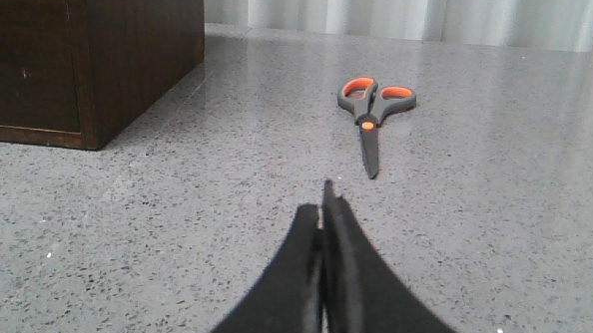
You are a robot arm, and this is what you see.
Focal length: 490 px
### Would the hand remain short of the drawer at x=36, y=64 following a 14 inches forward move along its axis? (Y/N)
N

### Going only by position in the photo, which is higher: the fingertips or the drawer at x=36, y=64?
the drawer at x=36, y=64

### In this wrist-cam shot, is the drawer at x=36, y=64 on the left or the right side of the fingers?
left

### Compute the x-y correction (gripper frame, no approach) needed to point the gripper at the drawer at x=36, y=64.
7.7 inches to the left; 0.8 inches down

